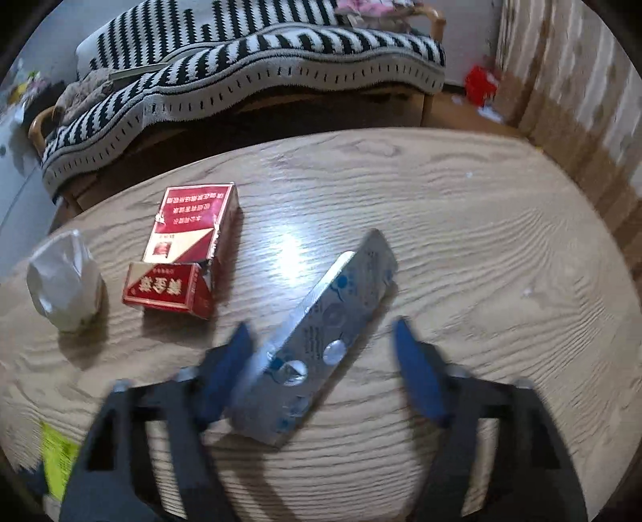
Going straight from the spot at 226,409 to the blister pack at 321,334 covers 5.3 cm.
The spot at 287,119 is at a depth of 101.4 cm.
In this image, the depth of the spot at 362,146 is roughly 21.1 cm.
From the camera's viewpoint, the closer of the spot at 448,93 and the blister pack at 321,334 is the blister pack at 321,334.
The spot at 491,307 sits 12.8 cm from the camera.
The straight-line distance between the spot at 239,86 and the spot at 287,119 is 49.6 cm.
